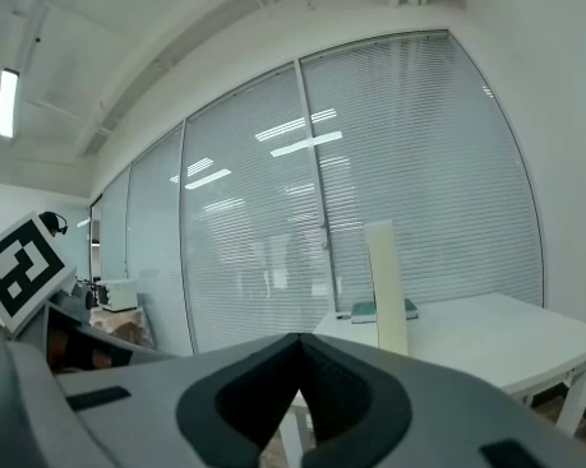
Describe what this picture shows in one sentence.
A wide-angle view from a gripper camera shows a white table with a tall pale object and a green book-like item on it, in front of large glass panels with blinds in a room with a white ceiling.
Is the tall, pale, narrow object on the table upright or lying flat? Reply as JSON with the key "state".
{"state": "upright"}
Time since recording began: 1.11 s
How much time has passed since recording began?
1.11 s have passed since recording began.
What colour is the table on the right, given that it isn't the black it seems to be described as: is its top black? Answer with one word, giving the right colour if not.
White
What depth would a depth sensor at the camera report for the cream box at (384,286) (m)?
About 0.36 m.
